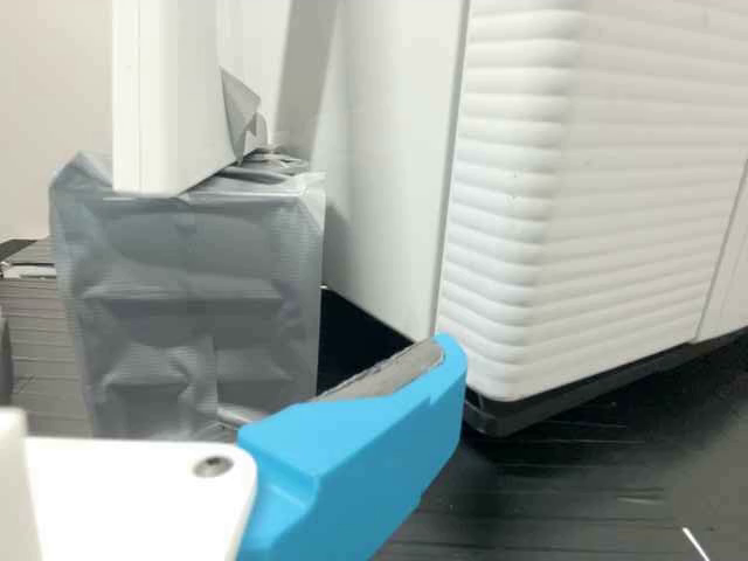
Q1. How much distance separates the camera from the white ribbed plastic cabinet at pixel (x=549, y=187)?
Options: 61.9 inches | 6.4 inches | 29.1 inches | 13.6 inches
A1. 6.4 inches

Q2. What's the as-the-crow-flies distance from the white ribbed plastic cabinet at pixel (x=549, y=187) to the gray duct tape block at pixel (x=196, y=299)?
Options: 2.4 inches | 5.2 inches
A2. 5.2 inches

